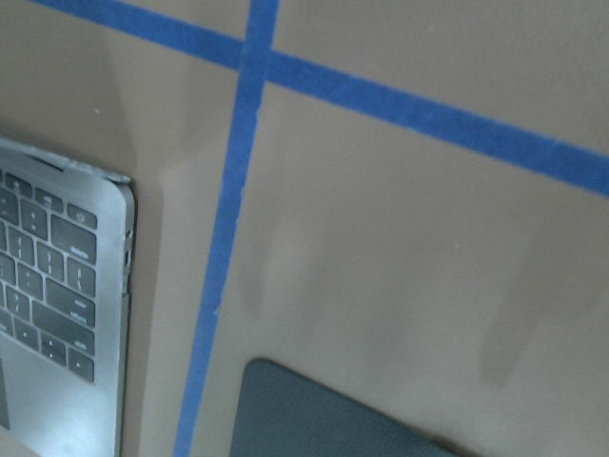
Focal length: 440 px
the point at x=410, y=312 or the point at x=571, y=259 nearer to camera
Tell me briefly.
The point at x=571, y=259.

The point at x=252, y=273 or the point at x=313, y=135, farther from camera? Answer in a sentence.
The point at x=252, y=273 is further.

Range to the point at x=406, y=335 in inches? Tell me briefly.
Estimated at 6.7 in.

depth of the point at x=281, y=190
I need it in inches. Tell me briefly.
6.7 in.

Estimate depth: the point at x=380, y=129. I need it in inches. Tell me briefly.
Close to 5.9 in.

